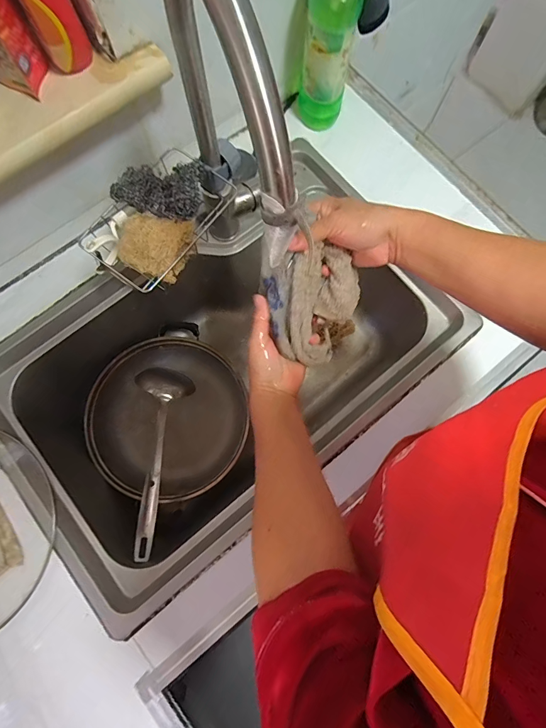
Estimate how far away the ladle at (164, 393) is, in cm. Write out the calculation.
Edge pixels: (150, 369), (146, 562)
Physical size ~ 32.8 cm
Apparent size = sqrt((150 - 146)**2 + (562 - 369)**2) = 193 px
Focal length ~ 370 px
Distance from the camera = focal length * physical size / apparent size = 370 * 32.8 / 193 = 62.9 cm
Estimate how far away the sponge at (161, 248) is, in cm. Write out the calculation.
Edge pixels: (118, 240), (192, 251)
Physical size ~ 9.1 cm
Apparent size = sqrt((192 - 118)**2 + (251 - 240)**2) = 75 px
Distance from the camera = focal length * physical size / apparent size = 370 * 9.1 / 75 = 44.9 cm
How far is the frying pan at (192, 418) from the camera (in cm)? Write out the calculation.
Edge pixels: (165, 335), (165, 504)
Physical size ~ 32.3 cm
Apparent size = 504 - 335 = 169 px
Distance from the camera = focal length * physical size / apparent size = 370 * 32.3 / 169 = 70.7 cm
